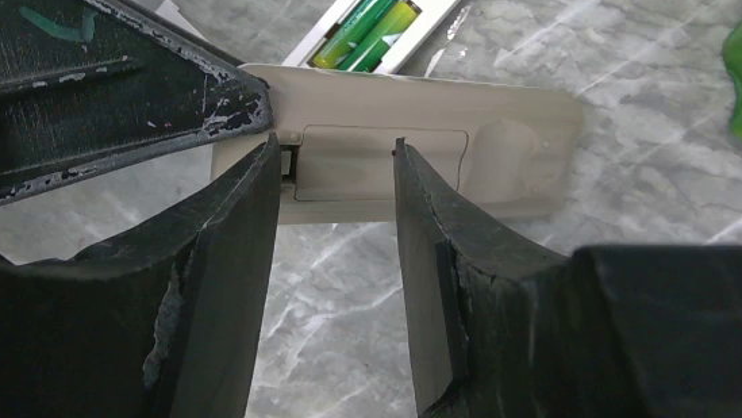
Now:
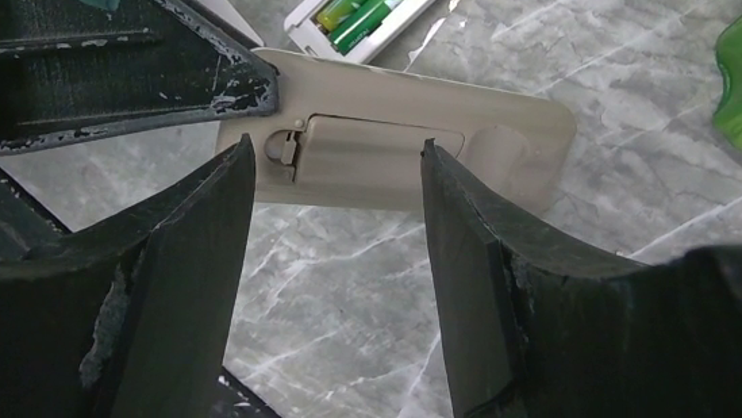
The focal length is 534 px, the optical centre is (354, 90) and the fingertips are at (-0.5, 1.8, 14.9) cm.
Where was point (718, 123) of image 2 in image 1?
[736, 131]
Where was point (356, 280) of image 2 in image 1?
[379, 330]
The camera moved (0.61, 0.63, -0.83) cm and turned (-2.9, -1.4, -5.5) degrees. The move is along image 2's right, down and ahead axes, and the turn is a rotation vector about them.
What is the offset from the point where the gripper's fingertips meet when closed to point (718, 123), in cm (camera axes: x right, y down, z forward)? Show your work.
Match in image 1: (736, 131)
Lens distortion: small
Without the rotation = (736, 131) rotated by (2.9, 1.4, 5.5) degrees = (750, 142)
Disparity in x = 750 - 718 = 32 px
Pixels from centre = 750 - 354 = 396 px
Depth = (focal length × move right - pixels from centre × move ahead) / disparity = (534 × 0.61 - 396 × (-0.83)) / 32 = (325.74 - (-328.68)) / 32 = 654.42 / 32 = 20.5 cm
Right of the camera ≈ 14.2 cm
Down from the camera ≈ 1.3 cm
Offset = (right, down, depth) - fingertips = (14.2, 1.3, 20.5) - (-0.5, 1.8, 14.9) = (14.7, -0.5, 5.6) cm
Is that point where the fingertips would close? no
